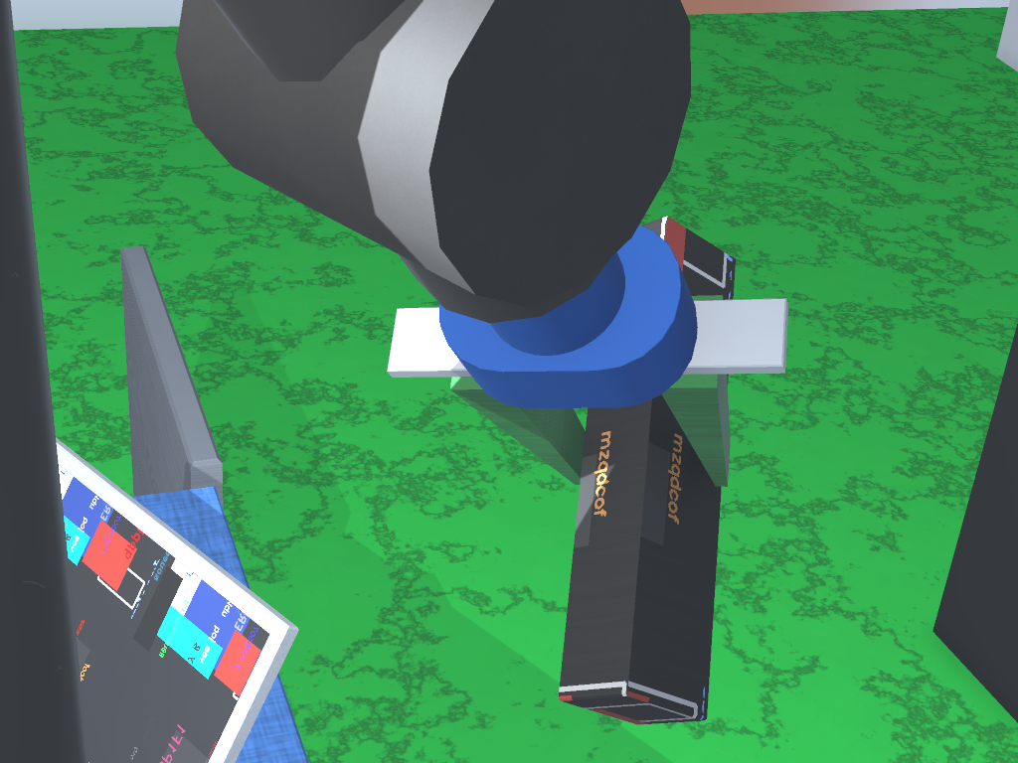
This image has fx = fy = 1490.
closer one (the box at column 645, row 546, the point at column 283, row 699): box at column 645, row 546
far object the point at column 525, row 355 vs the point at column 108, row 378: point at column 108, row 378
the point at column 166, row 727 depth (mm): 761
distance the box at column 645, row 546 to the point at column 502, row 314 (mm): 174
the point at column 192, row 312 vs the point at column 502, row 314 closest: point at column 502, row 314
